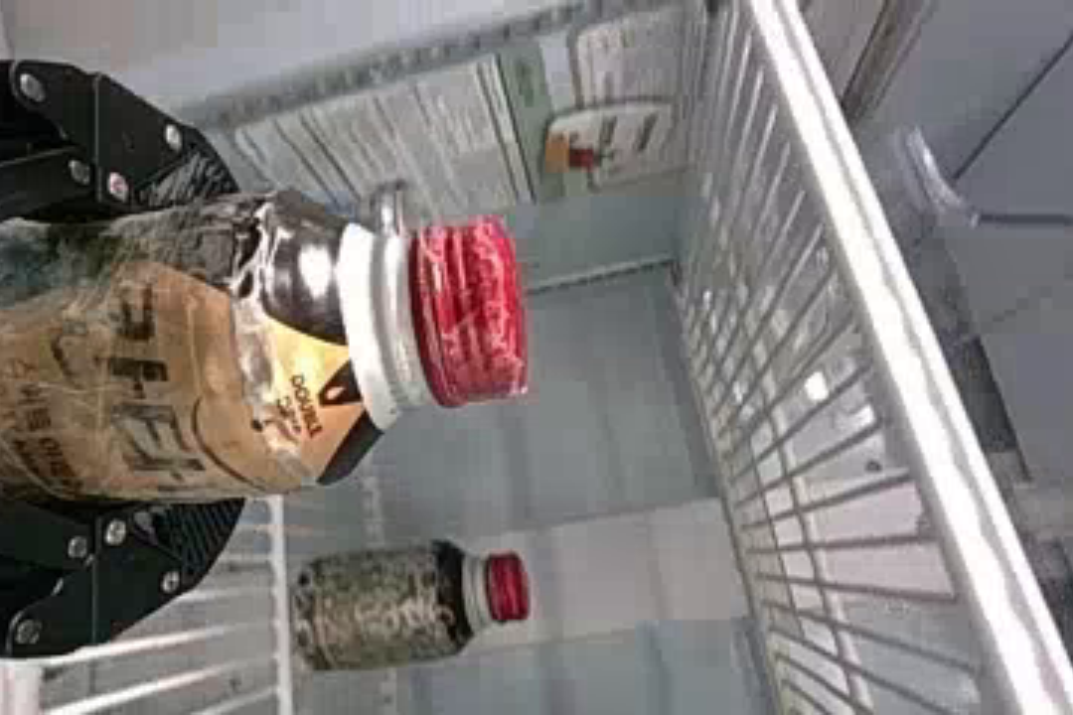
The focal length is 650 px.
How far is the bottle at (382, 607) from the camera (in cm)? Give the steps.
True span ~ 13.0 cm
Endpoints: (293, 619), (527, 588)
Span in pixels = sqrt((527 - 293)**2 + (619 - 588)**2) = 236 px
Distance from the camera = focal length * true span / span in pixels = 650 * 13.0 / 236 = 35.8 cm
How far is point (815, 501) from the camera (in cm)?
28.0
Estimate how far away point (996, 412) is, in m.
0.456
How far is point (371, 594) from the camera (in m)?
0.353
